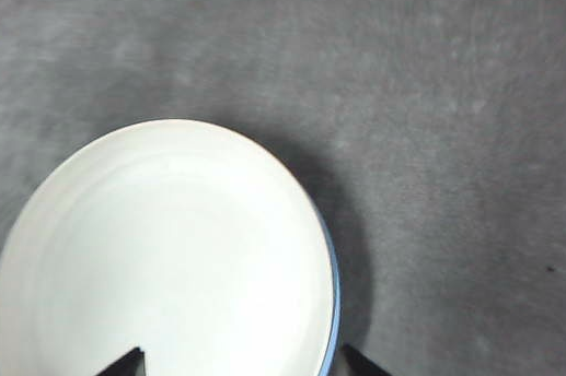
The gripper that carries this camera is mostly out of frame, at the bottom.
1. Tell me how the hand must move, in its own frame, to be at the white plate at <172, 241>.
Left: 4.0 centimetres, down: 3.3 centimetres, forward: 17.2 centimetres.
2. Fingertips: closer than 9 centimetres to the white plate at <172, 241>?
No.
